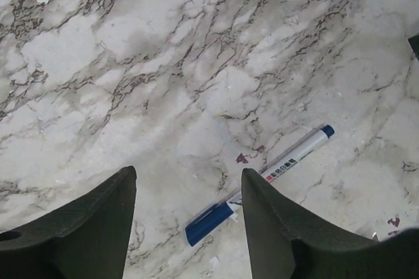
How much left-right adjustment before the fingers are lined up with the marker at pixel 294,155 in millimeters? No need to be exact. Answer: 79 millimetres to the right
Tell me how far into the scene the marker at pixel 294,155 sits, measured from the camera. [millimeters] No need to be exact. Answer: 258 millimetres
